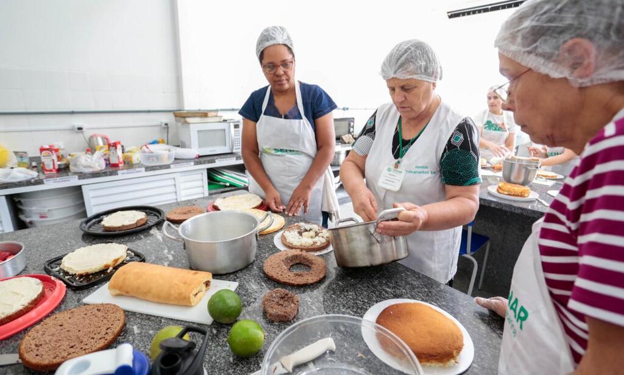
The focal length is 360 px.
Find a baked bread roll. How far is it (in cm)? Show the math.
Location: (159, 284)
Endpoints: (111, 280), (208, 286)
Apparent size = √((208 − 111)² + (286 − 280)²) = 97 px
Actual size ≈ 25.0 cm
Distance = focal length × actual size ÷ apparent size = 360 × 25.0 ÷ 97 = 92.8 cm
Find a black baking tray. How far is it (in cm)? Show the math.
Location: (87, 278)
Endpoints: (47, 273), (145, 260)
Apparent size = √((145 − 47)² + (273 − 260)²) = 99 px
Actual size ≈ 27.7 cm
Distance = focal length × actual size ÷ apparent size = 360 × 27.7 ÷ 99 = 100.7 cm
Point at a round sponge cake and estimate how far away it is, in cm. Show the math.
Location: (424, 332)
Endpoints: (386, 307), (459, 354)
Apparent size = √((459 − 386)² + (354 − 307)²) = 87 px
Actual size ≈ 19.2 cm
Distance = focal length × actual size ÷ apparent size = 360 × 19.2 ÷ 87 = 79.4 cm
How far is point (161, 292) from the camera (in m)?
0.902
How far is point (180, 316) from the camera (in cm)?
86.8
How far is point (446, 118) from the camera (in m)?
1.204
